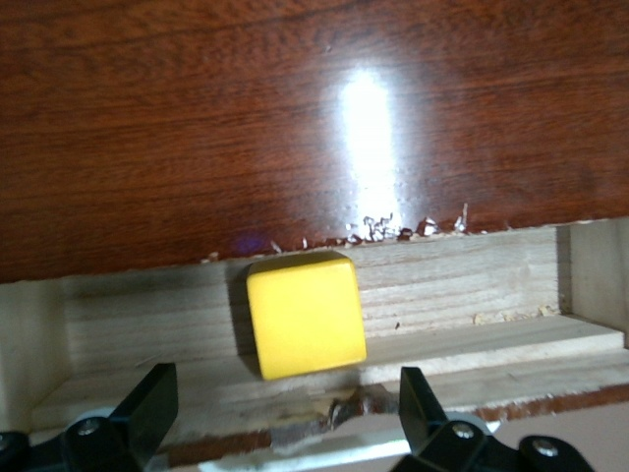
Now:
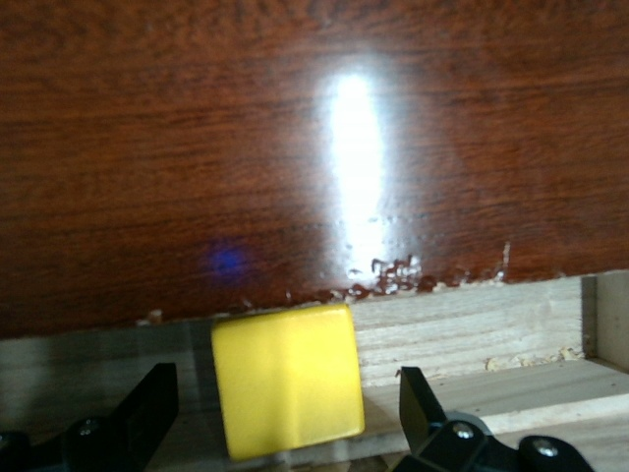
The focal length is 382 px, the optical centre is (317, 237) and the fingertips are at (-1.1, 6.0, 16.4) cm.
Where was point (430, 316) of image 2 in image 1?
[424, 277]
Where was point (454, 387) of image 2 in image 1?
[445, 336]
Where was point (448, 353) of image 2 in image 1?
[440, 309]
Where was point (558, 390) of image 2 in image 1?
[531, 336]
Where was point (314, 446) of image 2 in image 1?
[326, 371]
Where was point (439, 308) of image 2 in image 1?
[432, 271]
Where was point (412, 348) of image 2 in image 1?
[409, 305]
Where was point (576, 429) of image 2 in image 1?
[542, 363]
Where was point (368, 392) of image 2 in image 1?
[372, 341]
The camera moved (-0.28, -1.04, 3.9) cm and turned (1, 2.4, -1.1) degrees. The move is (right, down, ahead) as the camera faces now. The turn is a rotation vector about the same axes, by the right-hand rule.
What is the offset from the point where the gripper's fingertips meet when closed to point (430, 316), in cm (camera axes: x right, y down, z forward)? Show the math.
Match in image 1: (424, 277)
Lens distortion: small
With the camera's turn undone = (424, 277) rotated by (-1, -2.4, 1.1) degrees = (406, 285)
Shift in y = 285 - 316 = -31 px
Pixels from centre = 285 - 237 = 48 px
Depth = (focal length * move down - pixels from centre * move ahead) / shift = (382 * (-1.04) - 48 * 3.9) / (-31) = (-397.28 - 187.2) / (-31) = -584.48 / (-31) = 18.9 cm
Right of the camera = (x - centre x) * depth / focal length = (430 - 317) * 18.9 / 382 = 5.6 cm
Down from the camera = (y - centre y) * depth / focal length = (316 - 237) * 18.9 / 382 = 3.9 cm
Offset = (right, down, depth) - fingertips = (5.6, 3.9, 18.9) - (-1.1, 6.0, 16.4) = (6.7, -2.1, 2.5) cm
Between the fingers? no
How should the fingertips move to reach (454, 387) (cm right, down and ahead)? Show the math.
Match in image 1: (445, 336)
Lens distortion: small
With the camera's turn undone = (445, 336) rotated by (-1, -2.4, 1.1) degrees = (426, 344)
Shift in y = 344 - 387 = -43 px
Pixels from centre = 344 - 237 = 107 px
Depth = (focal length * move down - pixels from centre * move ahead) / shift = (382 * (-1.04) - 107 * 3.9) / (-43) = (-397.28 - 417.3) / (-43) = -814.58 / (-43) = 18.9 cm
Right of the camera = (x - centre x) * depth / focal length = (454 - 317) * 18.9 / 382 = 6.8 cm
Down from the camera = (y - centre y) * depth / focal length = (387 - 237) * 18.9 / 382 = 7.4 cm
Offset = (right, down, depth) - fingertips = (6.8, 7.4, 18.9) - (-1.1, 6.0, 16.4) = (7.9, 1.4, 2.5) cm
Between the fingers? no
